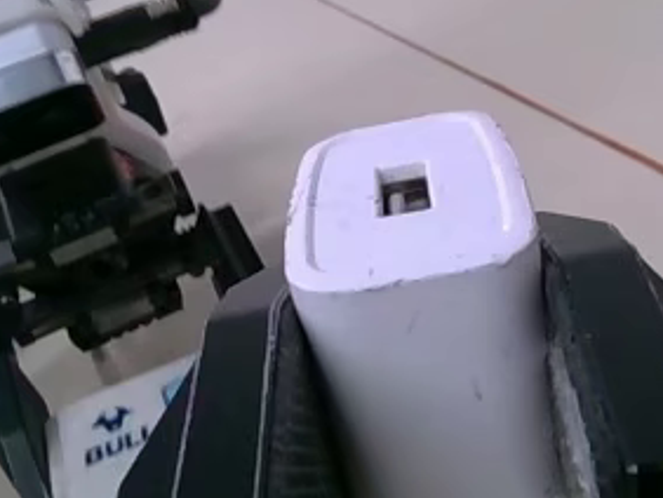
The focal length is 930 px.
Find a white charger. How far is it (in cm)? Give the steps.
Location: (414, 257)
Edges: (334, 402), (546, 372)
Size in pixels = √((546 - 334)² + (402 - 372)²) = 214 px
True size ≈ 1.9 cm
Depth = focal length · true size / size in pixels = 930 · 1.9 / 214 = 8.3 cm
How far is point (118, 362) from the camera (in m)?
0.323
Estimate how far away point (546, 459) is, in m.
0.085
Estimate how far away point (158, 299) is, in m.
0.291
